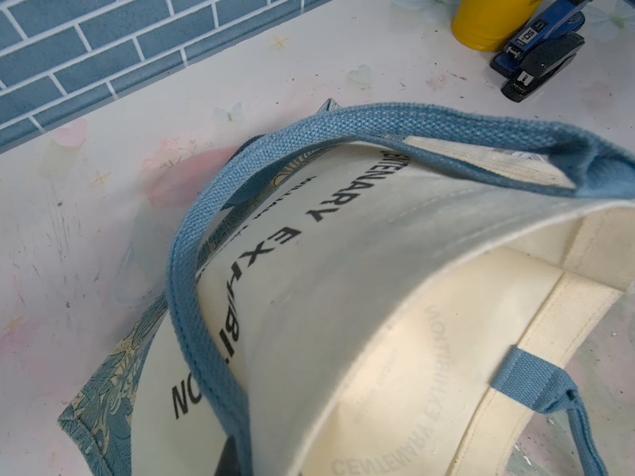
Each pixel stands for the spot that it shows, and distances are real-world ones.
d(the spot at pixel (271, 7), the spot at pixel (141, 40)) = 21.4 centimeters.
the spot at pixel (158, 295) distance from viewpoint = 34.0 centimeters.
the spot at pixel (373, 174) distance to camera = 14.9 centimeters.
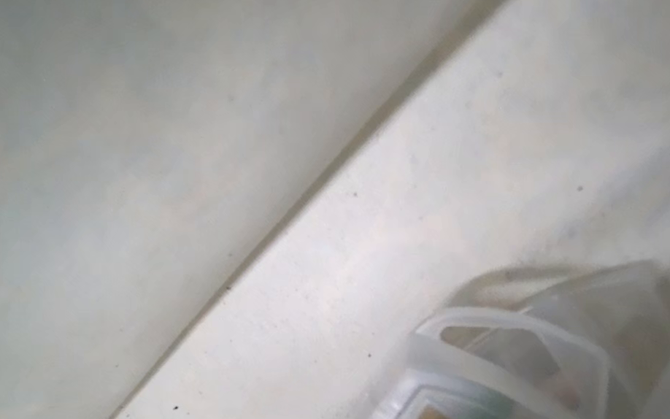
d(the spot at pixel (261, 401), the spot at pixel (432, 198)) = 8.1 centimeters.
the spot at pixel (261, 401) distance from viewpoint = 15.2 centimeters.
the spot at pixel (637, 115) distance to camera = 11.9 centimeters.
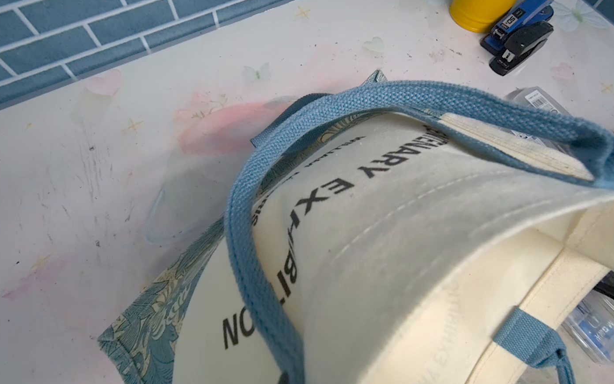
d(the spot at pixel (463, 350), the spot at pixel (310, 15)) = 51.6 centimeters.
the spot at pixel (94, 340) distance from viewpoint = 31.4 centimeters.
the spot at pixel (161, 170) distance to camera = 39.9 centimeters.
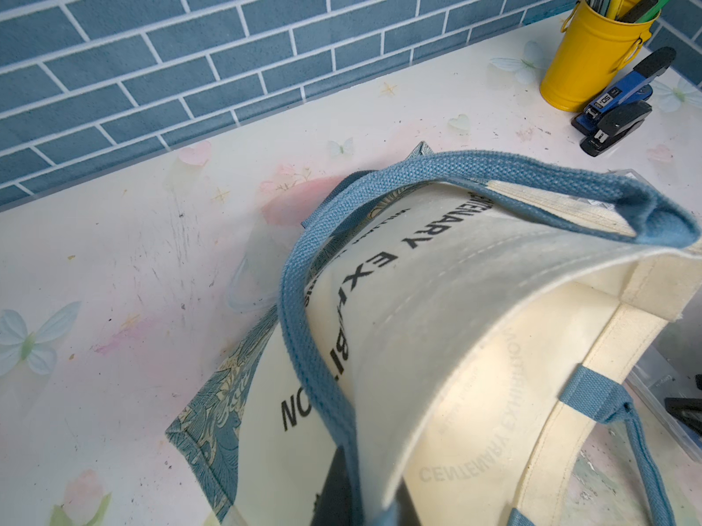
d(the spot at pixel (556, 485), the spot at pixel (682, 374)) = 24.4 centimeters.
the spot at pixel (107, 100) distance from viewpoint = 44.5 centimeters.
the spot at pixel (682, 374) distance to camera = 31.5 centimeters.
